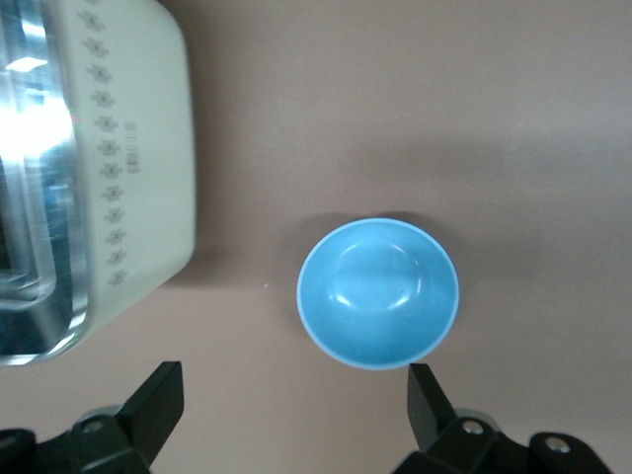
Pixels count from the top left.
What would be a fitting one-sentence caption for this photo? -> A robot gripper reaches toward a small blue bowl beside a white and silver object.
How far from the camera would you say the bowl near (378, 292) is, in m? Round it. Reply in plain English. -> The bowl near (378, 292) sits about 0.36 m away.
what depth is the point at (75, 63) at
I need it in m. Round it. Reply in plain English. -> Estimated at 0.19 m.
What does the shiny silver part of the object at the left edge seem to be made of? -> Polished metal
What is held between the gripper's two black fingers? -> Nothing
